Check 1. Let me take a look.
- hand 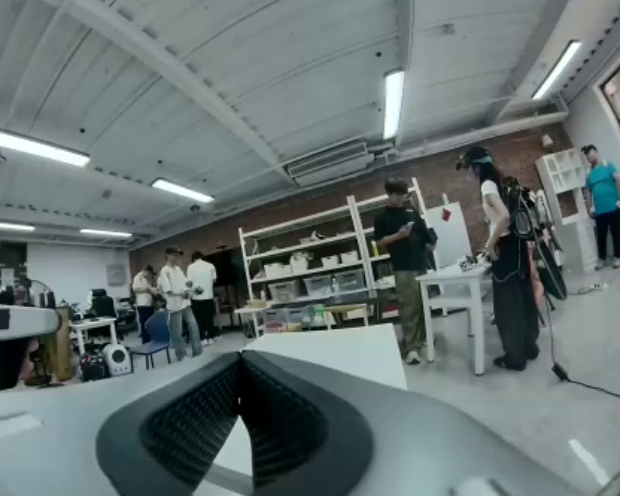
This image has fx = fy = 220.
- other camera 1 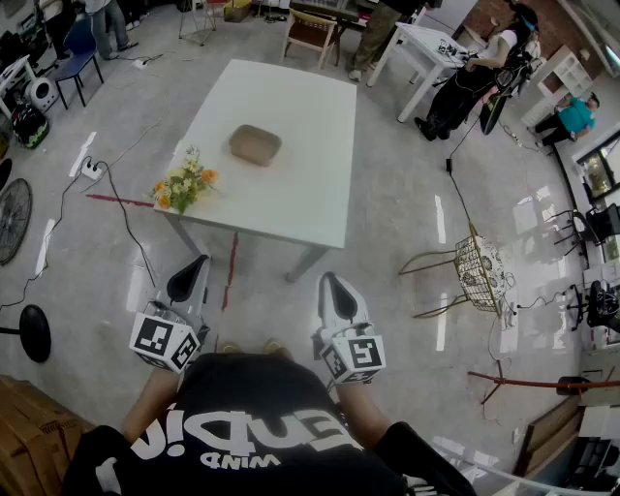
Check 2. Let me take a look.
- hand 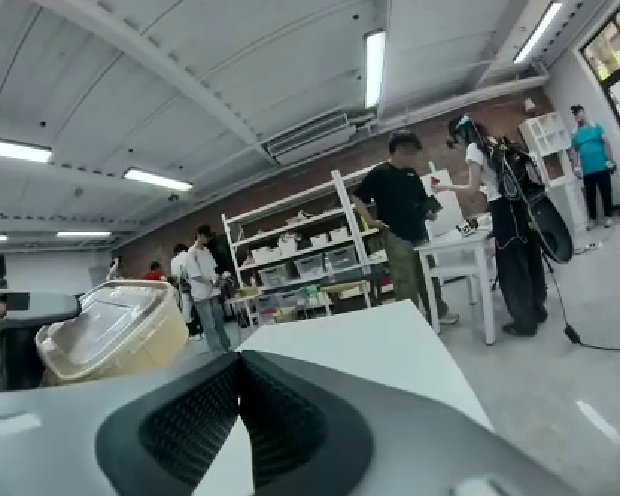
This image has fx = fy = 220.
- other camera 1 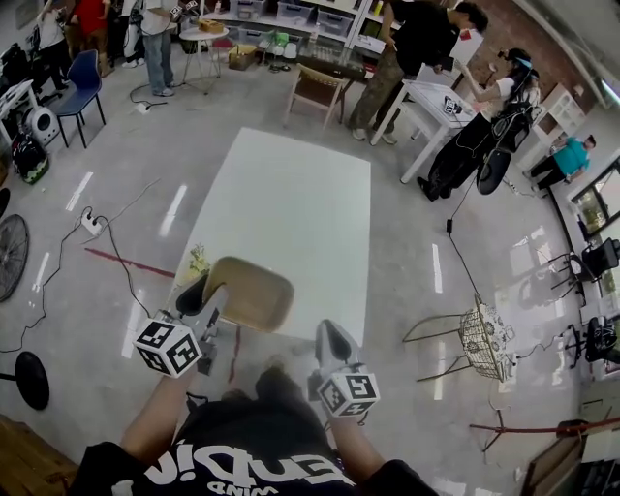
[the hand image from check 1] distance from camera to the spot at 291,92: 2.12 meters
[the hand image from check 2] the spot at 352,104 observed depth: 3.04 meters
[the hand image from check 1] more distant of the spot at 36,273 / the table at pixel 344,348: the spot at 36,273
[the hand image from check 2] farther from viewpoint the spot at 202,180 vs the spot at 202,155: the spot at 202,180
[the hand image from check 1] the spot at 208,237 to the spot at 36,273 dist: 4.25 meters
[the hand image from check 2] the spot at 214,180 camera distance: 3.95 meters
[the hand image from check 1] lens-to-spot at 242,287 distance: 4.19 meters
